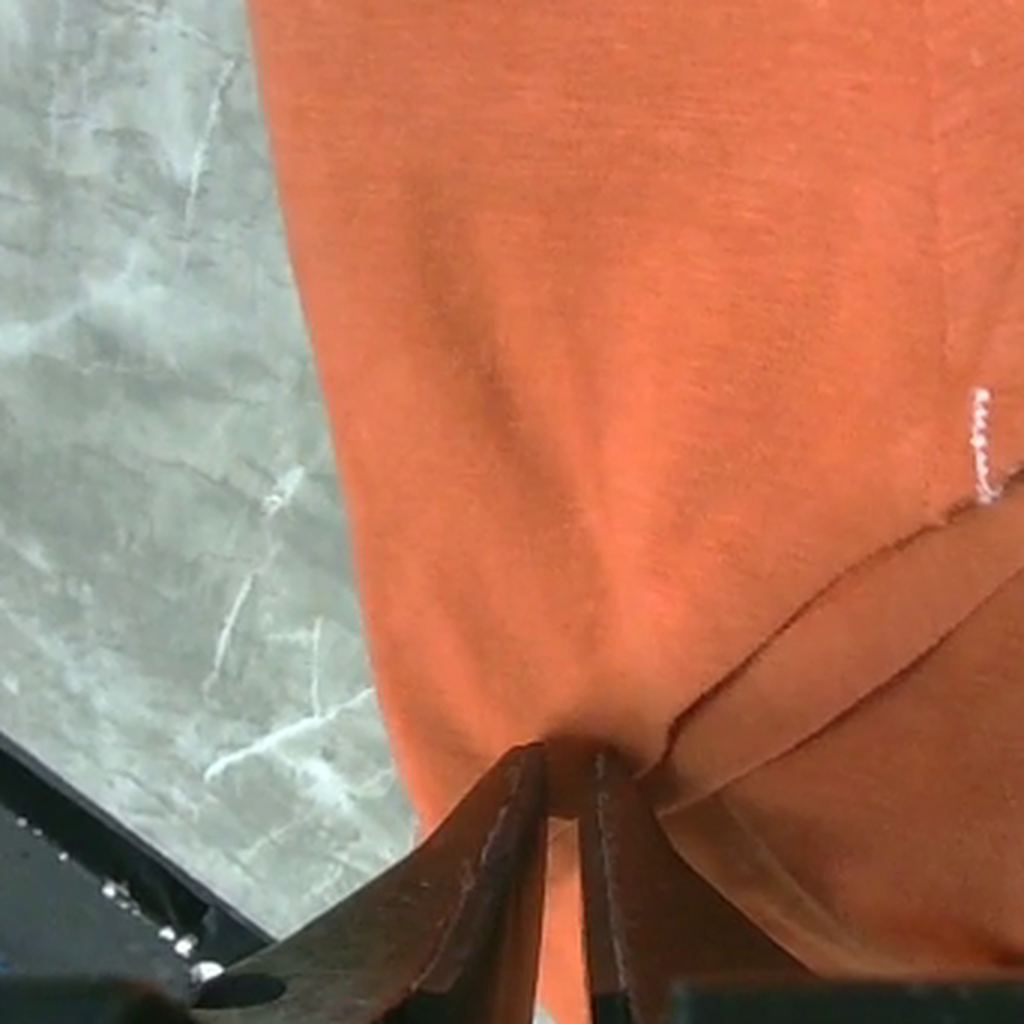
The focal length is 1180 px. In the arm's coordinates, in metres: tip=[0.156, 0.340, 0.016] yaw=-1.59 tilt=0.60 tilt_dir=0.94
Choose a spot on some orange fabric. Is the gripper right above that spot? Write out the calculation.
Orange fabric: at (756, 261)
Spot straight below the gripper: (561, 777)
Offset right in the image ≈ 0.022 m
Offset up in the image ≈ 0.066 m
Image right, in the arm's axes = (cos(yaw), sin(yaw)) = (cos(-1.59), sin(-1.59)) = (-0.019, -1.000)
Image up, in the arm's axes = (-sin(yaw), cos(yaw)) = (1.000, -0.019)
Move = offset right * image right + offset up * image up = 0.022 * (-0.019, -1.000) + 0.066 * (1.000, -0.019) = (0.066, -0.023) m
Goal = tip + move = (0.156, 0.340) + (0.066, -0.023) = (0.222, 0.317) m
Length of the move = sqrt(0.066^2 + (-0.023)^2) = 0.070 m
Lined up (within 0.02 m)? 0.070 >= 0.02, so no
